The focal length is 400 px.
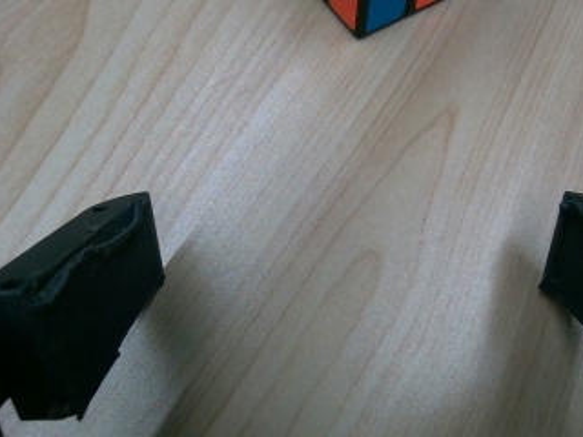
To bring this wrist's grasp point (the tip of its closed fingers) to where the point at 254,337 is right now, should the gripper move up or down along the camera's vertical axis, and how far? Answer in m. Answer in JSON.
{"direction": "down", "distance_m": 0.025}

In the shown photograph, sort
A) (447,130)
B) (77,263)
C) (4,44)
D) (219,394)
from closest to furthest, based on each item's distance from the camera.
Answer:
(77,263)
(219,394)
(447,130)
(4,44)

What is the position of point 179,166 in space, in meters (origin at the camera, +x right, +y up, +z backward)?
(-0.030, 0.014, -0.110)

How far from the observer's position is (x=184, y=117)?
0.116 metres

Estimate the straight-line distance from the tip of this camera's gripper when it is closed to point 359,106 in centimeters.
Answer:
3.5

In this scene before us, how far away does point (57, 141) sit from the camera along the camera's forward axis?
0.380ft

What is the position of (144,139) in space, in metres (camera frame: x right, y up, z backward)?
(-0.041, 0.022, -0.114)

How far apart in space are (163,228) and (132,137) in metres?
0.030

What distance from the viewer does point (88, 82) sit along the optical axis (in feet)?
0.405

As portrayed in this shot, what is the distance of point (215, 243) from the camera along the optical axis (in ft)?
0.330

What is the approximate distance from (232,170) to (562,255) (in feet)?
0.263

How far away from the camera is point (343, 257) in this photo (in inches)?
3.81

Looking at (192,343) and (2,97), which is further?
(2,97)

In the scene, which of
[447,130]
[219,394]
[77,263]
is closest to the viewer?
[77,263]

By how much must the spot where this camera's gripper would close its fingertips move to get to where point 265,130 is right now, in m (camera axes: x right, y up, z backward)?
(-0.026, 0.027, -0.002)

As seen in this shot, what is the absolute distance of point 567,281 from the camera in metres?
0.074

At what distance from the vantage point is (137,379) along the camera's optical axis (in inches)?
3.53

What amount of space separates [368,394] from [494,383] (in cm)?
2.8

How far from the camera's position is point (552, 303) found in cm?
8.8

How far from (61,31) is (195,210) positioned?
0.081 metres

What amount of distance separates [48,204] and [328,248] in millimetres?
74

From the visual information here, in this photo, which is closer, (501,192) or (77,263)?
(77,263)

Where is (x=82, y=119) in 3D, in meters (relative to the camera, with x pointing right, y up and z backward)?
(-0.059, 0.028, -0.118)

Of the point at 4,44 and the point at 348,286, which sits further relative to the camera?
the point at 4,44

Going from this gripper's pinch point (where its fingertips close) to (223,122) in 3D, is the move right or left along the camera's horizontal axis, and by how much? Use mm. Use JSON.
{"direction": "left", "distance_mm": 38}

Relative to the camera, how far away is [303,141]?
11.0cm

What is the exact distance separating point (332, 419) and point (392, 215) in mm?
50
